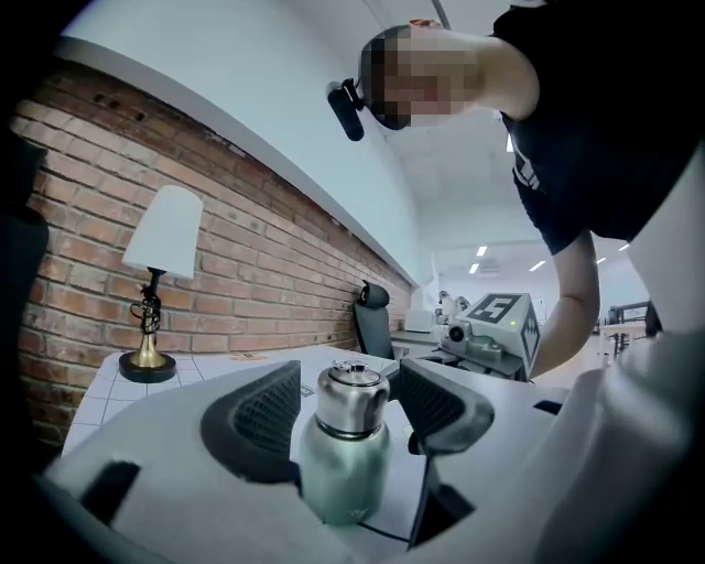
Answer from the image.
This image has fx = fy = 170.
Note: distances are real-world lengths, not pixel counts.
Operator: Distance from the spot at pixel x=435, y=232 to the spot at pixel x=391, y=242?
Robot: My estimate is 1.63 m.
Operator: Distance from the spot at pixel x=387, y=171 to the spot at pixel x=408, y=203?
Robot: My estimate is 0.76 m.
Operator: Distance from the spot at pixel x=234, y=334 to the spot at pixel x=410, y=243?
Robot: My estimate is 1.98 m.
Operator: Which of the spot at pixel x=435, y=232 and the spot at pixel x=227, y=281 is the camera farther from?
Robot: The spot at pixel x=435, y=232 sits farther back.
Operator: Estimate how far from the lens the spot at pixel x=408, y=203 is.
Robot: Somewhere near 2.04 m.
Operator: Report the depth value at the spot at pixel x=387, y=171.
Robot: Its depth is about 1.40 m.
Operator: Looking at this photo, what's the depth of the spot at pixel x=410, y=243?
Robot: The depth is 1.98 m.
Operator: Looking at this photo, is the spot at pixel x=391, y=242 or the spot at pixel x=234, y=334 farther from where the picture was taken?
Robot: The spot at pixel x=391, y=242, I'd say.
